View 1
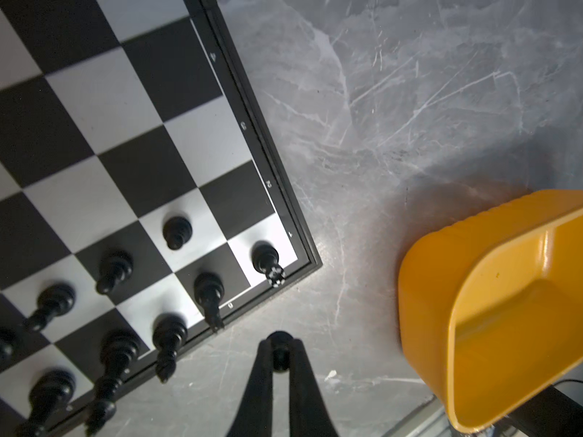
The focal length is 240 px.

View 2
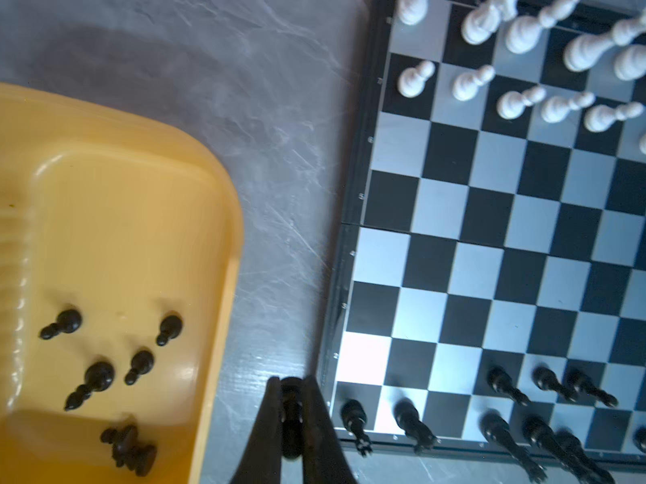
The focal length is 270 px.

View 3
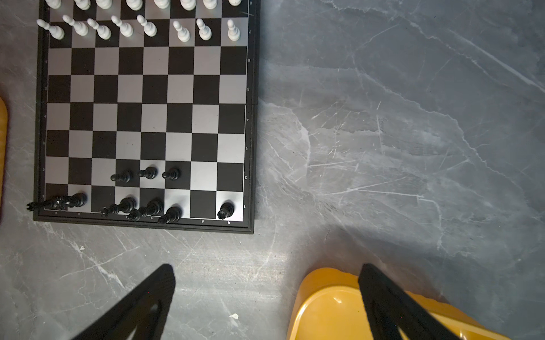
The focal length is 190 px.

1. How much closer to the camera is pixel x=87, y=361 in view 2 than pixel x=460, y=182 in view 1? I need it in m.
0.054 meters.
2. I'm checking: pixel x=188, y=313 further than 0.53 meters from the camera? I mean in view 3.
No.
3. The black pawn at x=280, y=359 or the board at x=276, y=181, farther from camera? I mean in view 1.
The board.
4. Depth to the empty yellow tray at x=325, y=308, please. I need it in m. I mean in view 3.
0.259 meters.
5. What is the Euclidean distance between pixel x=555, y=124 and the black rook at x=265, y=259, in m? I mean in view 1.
0.339 meters.
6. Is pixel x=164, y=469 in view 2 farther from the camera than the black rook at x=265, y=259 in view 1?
Yes.
